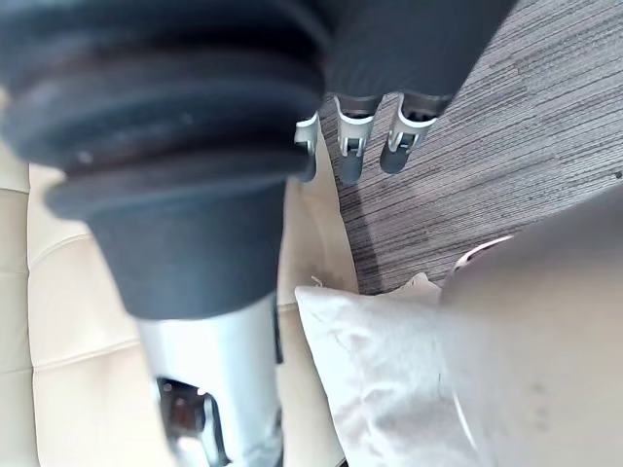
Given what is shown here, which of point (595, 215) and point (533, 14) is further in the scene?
point (533, 14)

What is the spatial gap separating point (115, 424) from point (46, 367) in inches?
7.23

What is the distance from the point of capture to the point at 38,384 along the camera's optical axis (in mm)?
450

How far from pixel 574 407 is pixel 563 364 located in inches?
0.75

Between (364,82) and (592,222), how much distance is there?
0.157 meters

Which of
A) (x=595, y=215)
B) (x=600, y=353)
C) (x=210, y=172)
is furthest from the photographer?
(x=595, y=215)

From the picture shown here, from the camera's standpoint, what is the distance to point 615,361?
122mm

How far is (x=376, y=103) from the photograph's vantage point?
0.109m

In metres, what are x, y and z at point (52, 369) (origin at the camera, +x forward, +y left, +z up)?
(0.469, 0.406, -0.201)

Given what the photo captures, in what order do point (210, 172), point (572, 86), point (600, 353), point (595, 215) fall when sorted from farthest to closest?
point (572, 86), point (595, 215), point (600, 353), point (210, 172)

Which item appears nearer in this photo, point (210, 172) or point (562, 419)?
point (210, 172)

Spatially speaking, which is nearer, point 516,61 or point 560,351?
point 560,351

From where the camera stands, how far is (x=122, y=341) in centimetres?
40.2

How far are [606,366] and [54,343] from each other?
26.49 inches

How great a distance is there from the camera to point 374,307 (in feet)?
0.915

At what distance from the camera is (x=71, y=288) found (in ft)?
1.576

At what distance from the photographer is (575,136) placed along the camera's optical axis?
48.0 cm

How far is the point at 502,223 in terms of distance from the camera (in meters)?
0.517

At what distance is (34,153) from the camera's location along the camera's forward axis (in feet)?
0.160

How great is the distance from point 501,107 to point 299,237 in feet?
1.507

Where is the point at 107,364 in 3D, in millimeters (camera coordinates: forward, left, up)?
(413, 277, -169)

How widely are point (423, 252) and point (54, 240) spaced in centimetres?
68.9

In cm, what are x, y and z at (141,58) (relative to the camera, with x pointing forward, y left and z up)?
(4.1, 2.3, 2.6)
